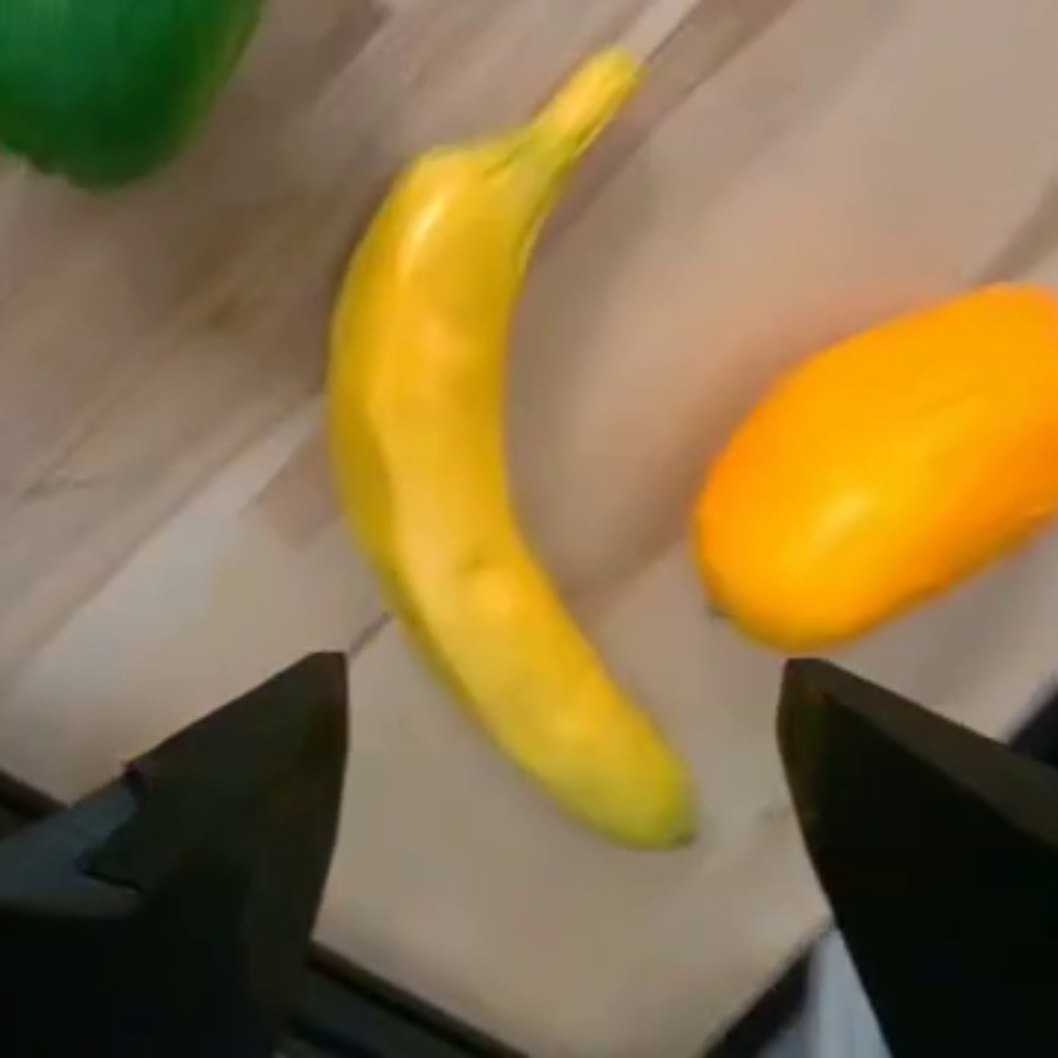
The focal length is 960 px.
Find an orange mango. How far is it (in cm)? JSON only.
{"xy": [903, 456], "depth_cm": 20.0}
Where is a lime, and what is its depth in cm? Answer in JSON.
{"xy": [95, 69], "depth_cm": 14.9}
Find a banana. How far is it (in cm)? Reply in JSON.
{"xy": [477, 504], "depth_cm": 19.9}
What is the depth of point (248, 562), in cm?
22.7
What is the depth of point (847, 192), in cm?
23.6
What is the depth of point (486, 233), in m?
0.185
